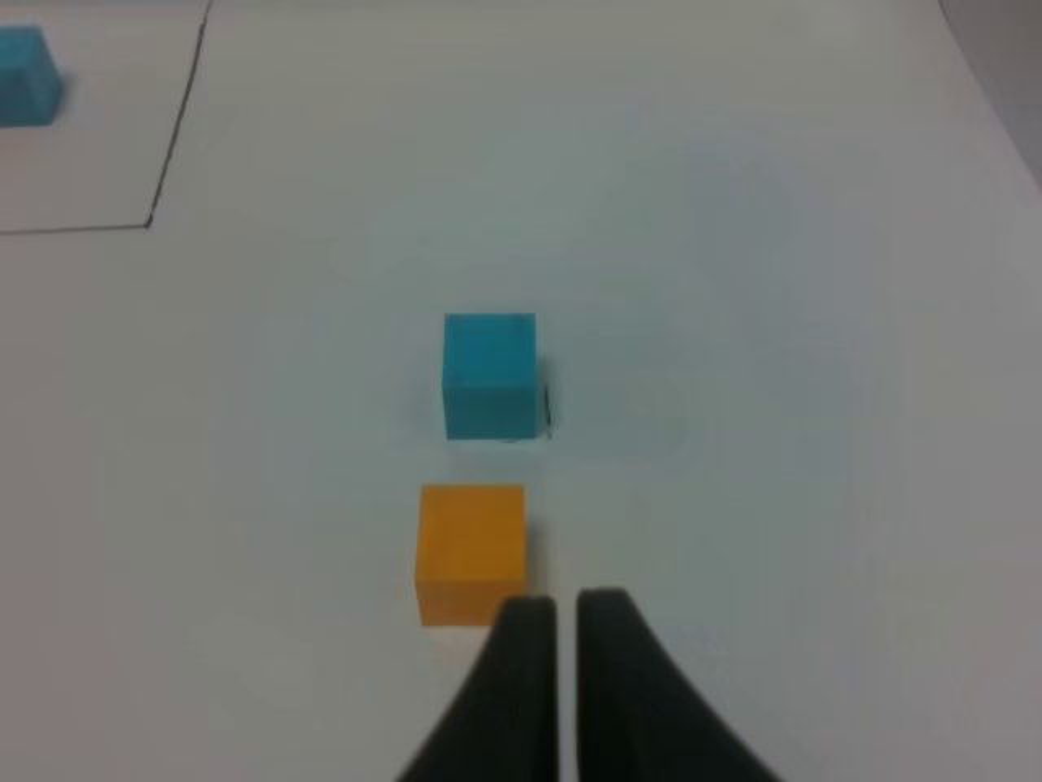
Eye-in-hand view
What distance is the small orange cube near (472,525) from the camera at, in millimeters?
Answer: Roughly 372 millimeters.
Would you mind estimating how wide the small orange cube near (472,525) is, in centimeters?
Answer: Roughly 4.0 centimeters.
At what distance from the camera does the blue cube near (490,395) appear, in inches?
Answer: Roughly 16.5 inches.
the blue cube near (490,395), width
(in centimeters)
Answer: Roughly 3.9 centimeters.
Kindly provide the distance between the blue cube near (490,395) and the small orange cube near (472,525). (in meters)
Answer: Roughly 0.068 meters.
